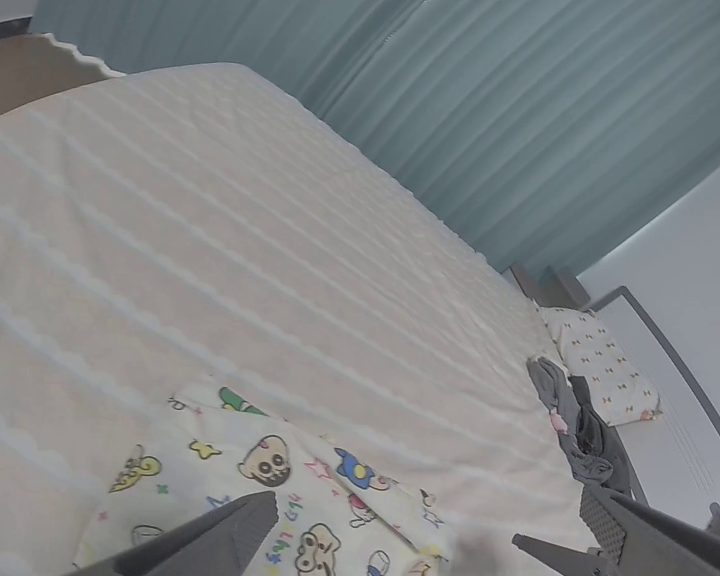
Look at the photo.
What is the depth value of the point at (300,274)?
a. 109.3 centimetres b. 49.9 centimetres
b
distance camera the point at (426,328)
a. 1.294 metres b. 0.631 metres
b
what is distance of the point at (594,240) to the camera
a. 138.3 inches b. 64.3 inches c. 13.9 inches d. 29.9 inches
b
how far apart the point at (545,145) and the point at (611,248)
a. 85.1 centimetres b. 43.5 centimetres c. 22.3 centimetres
a
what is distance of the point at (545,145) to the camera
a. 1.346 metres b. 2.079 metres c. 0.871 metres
a
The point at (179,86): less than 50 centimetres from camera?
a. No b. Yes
a
